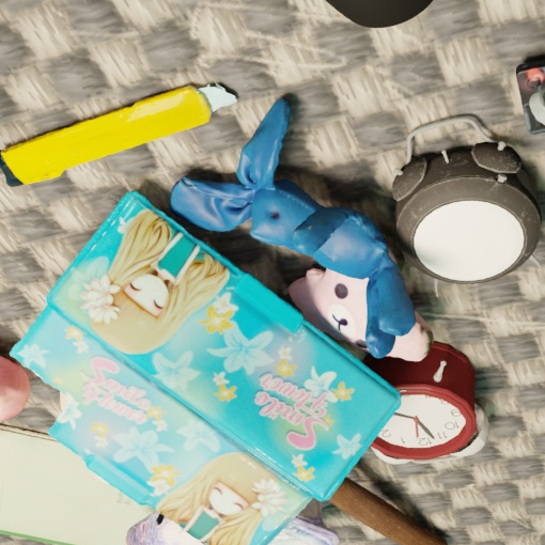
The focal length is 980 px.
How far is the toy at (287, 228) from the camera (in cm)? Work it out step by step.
Edges: (241, 150), (412, 359)
Real size ≈ 16.3 cm
Size in pixels = sqrt((412 - 241)^2 + (359 - 150)^2) = 270 px
Depth = focal length * real size / size in pixels = 980 * 16.3 / 270 = 59.2 cm
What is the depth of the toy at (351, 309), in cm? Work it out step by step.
Edges: (292, 283), (428, 351)
Real size ≈ 10.4 cm
Size in pixels = sqrt((428 - 292)^2 + (351 - 283)^2) = 152 px
Depth = focal length * real size / size in pixels = 980 * 10.4 / 152 = 67.1 cm
